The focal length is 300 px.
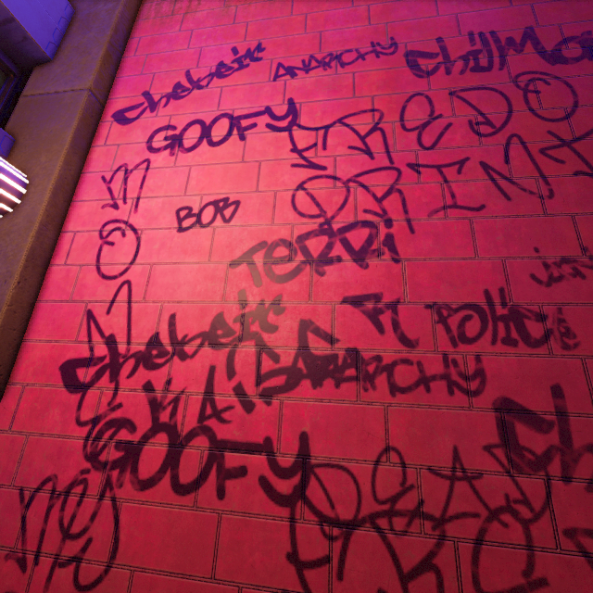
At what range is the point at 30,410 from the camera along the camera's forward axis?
3285 millimetres

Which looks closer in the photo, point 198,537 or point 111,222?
point 198,537

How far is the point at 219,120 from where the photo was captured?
4352 mm

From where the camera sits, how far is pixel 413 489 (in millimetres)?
2547

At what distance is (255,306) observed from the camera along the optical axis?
3.31 meters

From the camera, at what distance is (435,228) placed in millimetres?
3312

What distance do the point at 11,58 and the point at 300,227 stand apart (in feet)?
18.6

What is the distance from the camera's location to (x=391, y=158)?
12.1 feet

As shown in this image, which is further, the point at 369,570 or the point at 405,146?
the point at 405,146

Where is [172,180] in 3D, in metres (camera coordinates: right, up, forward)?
(-1.71, 1.61, 4.10)

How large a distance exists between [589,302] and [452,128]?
249 cm

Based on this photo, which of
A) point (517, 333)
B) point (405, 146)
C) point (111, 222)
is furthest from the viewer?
point (111, 222)

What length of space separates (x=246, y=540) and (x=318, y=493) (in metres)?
0.74

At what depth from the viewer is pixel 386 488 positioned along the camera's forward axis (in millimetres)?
2576

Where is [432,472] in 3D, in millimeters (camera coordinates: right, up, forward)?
(1177, -1522, 2570)

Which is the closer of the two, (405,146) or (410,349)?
(410,349)

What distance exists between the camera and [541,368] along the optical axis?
2.71m

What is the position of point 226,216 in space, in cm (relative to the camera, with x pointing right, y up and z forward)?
(-89, 102, 377)

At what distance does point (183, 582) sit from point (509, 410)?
3.22 meters

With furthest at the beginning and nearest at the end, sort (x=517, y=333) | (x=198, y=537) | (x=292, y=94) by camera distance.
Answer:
1. (x=292, y=94)
2. (x=517, y=333)
3. (x=198, y=537)

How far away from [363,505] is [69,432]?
306 cm

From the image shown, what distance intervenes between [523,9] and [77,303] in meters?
7.27

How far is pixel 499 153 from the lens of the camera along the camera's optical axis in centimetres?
351
